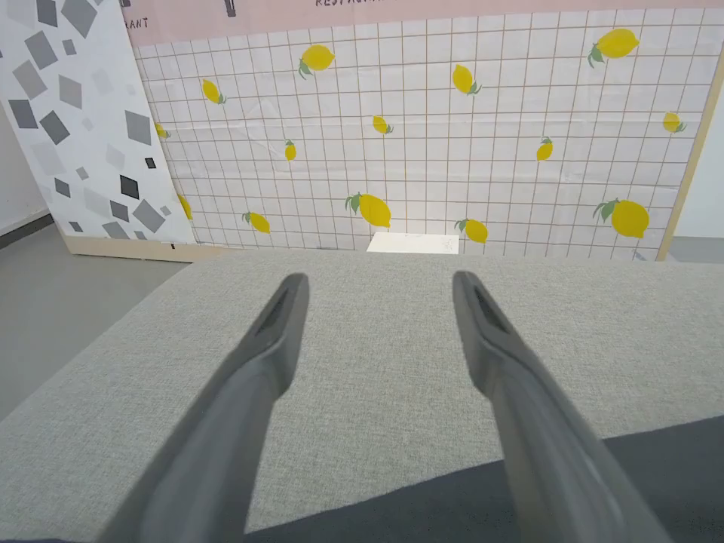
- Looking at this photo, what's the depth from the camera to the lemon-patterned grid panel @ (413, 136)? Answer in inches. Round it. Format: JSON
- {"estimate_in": 33}
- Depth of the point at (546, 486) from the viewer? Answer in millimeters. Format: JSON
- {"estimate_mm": 64}
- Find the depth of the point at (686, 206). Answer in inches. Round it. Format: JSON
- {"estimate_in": 37}
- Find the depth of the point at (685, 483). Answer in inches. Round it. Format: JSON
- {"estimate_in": 7}
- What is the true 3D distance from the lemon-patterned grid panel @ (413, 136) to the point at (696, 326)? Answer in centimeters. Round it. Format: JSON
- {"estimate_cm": 68}
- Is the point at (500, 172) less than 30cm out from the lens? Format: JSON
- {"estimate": false}
